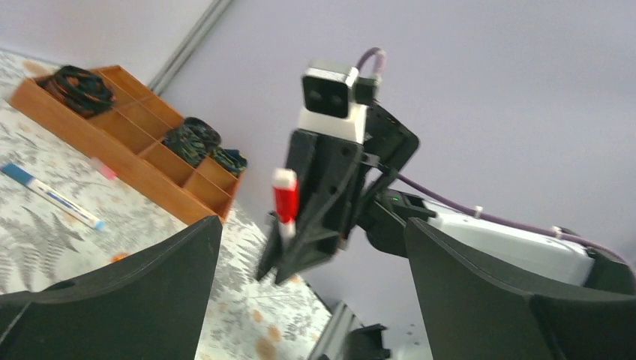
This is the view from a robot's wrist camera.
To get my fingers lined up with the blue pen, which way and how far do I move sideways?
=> 36.3 cm to the left.
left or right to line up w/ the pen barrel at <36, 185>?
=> Left.
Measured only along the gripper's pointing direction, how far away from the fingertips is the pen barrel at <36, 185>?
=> 16.4 cm.
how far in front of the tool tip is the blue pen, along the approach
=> 17.3 cm.
